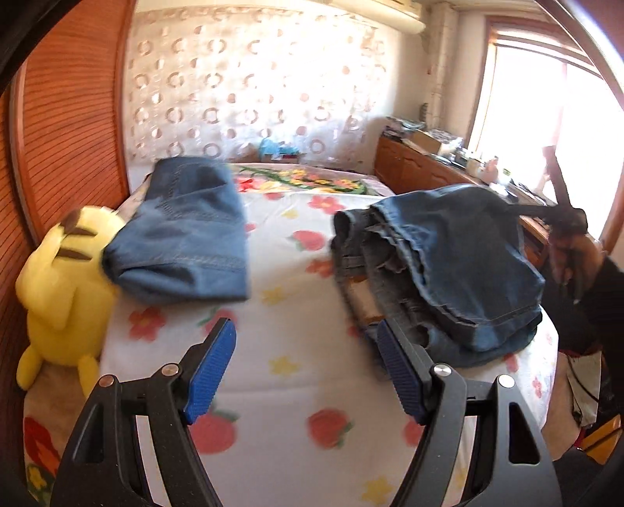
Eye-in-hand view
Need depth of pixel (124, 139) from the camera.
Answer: Maybe 0.811 meters.
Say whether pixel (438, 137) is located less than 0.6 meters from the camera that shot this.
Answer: No.
